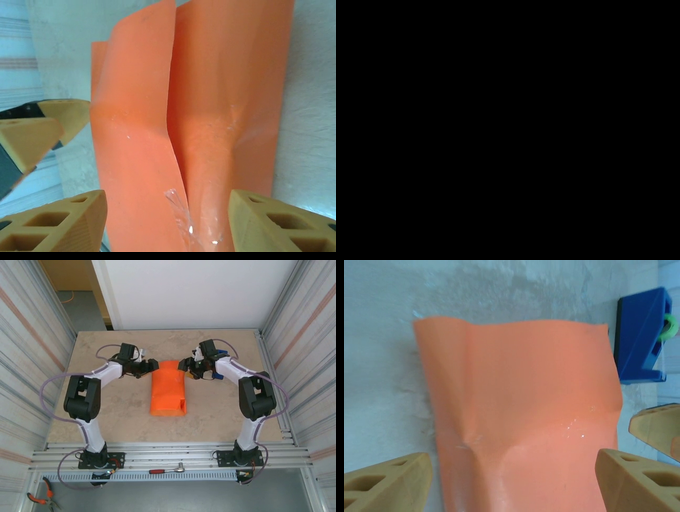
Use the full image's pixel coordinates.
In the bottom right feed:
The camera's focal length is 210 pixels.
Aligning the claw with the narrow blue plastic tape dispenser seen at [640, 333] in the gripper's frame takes twenty-one centimetres to the right and zero centimetres up.
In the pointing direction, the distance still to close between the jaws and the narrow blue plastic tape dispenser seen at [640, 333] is twenty-six centimetres.
